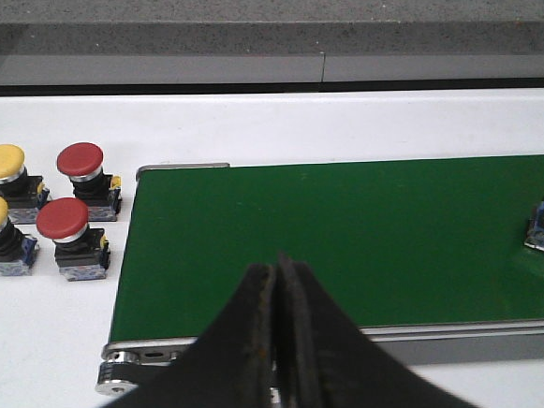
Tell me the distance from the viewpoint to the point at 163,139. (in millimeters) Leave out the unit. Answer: 513
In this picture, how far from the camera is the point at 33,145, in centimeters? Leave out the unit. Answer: 50.5
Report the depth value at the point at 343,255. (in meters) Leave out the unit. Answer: 0.339
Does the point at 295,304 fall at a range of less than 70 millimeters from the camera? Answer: No
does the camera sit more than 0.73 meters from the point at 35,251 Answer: No
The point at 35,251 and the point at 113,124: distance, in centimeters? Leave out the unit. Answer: 17.6
